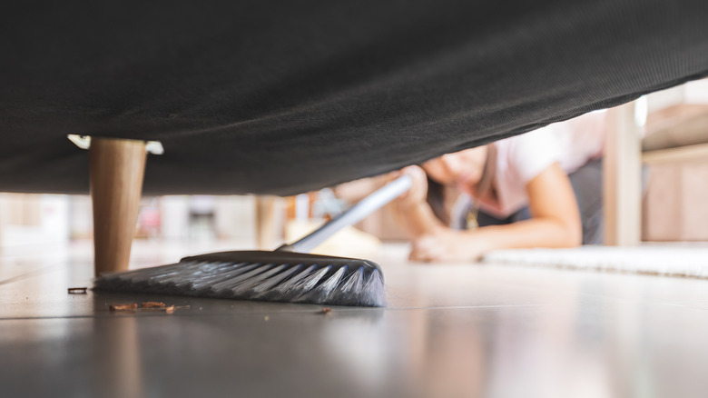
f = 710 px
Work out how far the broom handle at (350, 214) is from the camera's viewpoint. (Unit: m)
0.991

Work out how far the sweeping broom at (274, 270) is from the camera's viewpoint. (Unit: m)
0.683

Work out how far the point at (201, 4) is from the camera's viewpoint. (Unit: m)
0.506

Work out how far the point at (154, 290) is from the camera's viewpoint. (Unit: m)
0.690

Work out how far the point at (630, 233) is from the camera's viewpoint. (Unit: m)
1.337

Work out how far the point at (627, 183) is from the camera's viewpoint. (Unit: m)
1.322

